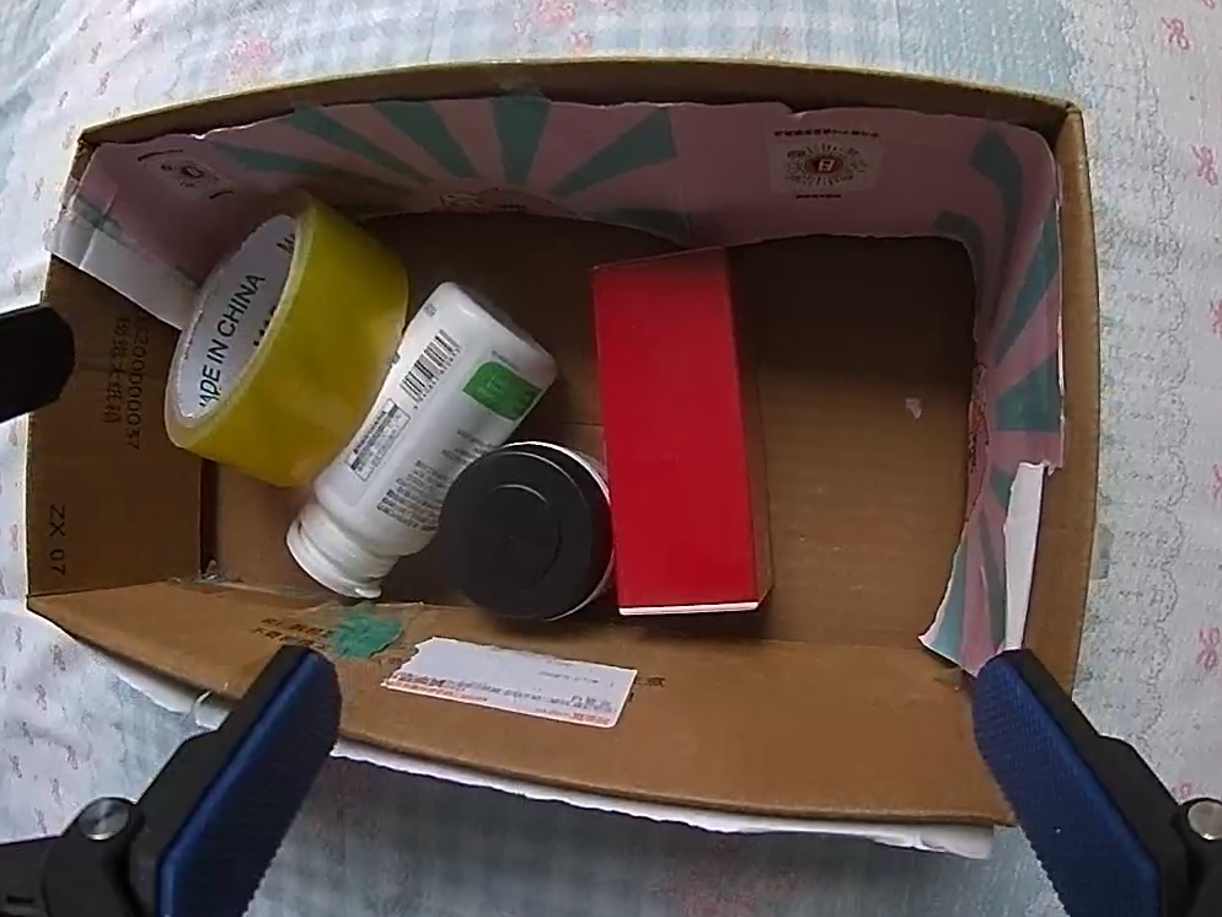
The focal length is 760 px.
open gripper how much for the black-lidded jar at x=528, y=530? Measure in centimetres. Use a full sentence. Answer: To grasp the black-lidded jar at x=528, y=530, the gripper must open about 5.2 centimetres.
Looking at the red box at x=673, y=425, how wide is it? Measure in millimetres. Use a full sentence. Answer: The red box at x=673, y=425 is approximately 42 millimetres in width.
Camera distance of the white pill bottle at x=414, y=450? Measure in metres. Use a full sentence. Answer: The z-distance from the camera to the white pill bottle at x=414, y=450 is 0.223 metres.
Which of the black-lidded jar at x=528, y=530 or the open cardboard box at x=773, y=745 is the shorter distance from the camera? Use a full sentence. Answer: Between the black-lidded jar at x=528, y=530 and the open cardboard box at x=773, y=745, the one closer to the camera is the open cardboard box.
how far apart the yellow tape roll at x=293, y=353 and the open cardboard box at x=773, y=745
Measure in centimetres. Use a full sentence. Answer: In the real scene, the yellow tape roll at x=293, y=353 and the open cardboard box at x=773, y=745 are separated by 17.1 centimetres, point to point.
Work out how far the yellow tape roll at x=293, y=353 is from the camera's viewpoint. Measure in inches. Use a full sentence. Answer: From where the picture was taken, the yellow tape roll at x=293, y=353 is about 8.0 inches away.
